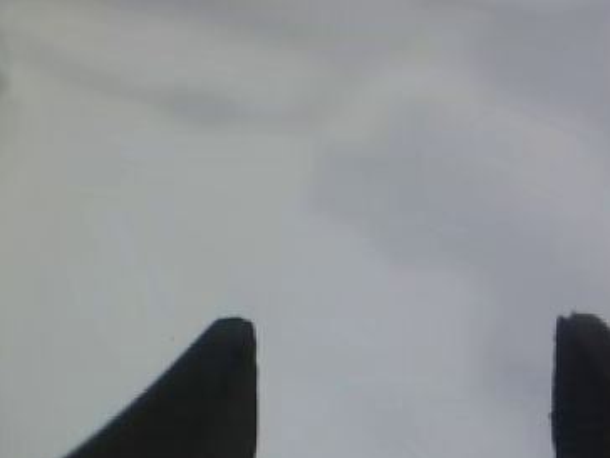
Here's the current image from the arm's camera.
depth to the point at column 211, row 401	3.9 in
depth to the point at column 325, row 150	13.5 in
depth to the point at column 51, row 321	13.3 in
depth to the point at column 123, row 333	13.0 in
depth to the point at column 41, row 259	13.8 in
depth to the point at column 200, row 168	13.8 in
